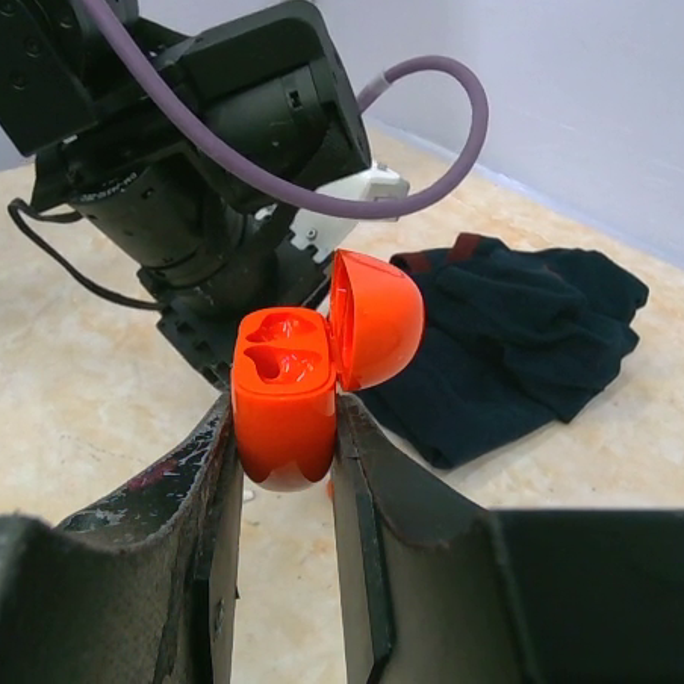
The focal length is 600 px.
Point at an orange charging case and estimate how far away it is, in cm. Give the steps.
Pixel: (291, 357)
Endpoints: (240, 456), (385, 262)
Apparent size = sqrt((385 - 240)^2 + (456 - 262)^2) = 242 px
True size ≈ 4.8 cm
Distance from the camera = focal length * true size / apparent size = 600 * 4.8 / 242 = 11.9 cm
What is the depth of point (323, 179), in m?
0.239
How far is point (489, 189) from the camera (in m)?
0.718
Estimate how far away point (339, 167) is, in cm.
23.4
